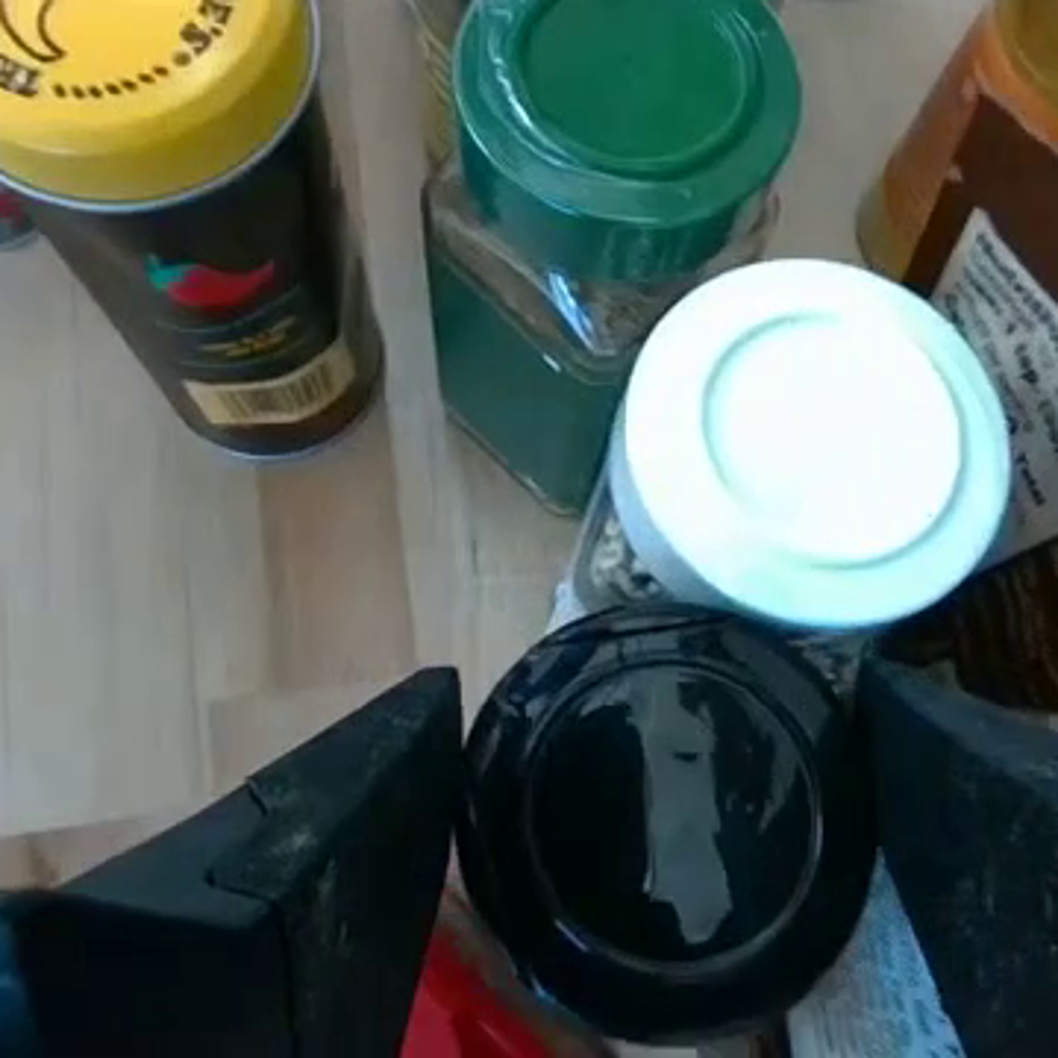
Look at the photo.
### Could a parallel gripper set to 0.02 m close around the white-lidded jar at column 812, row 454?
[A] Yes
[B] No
B

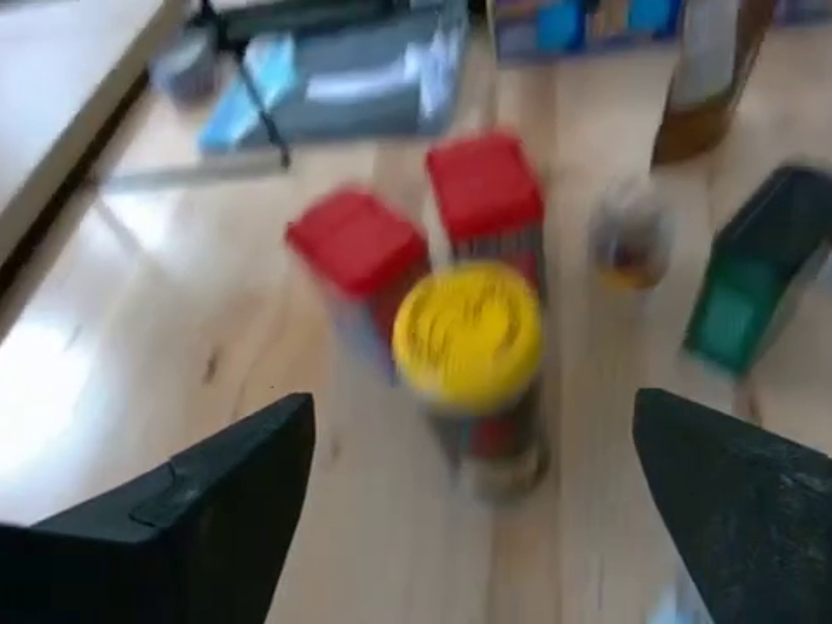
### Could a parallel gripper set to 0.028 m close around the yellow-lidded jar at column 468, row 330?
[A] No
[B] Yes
A

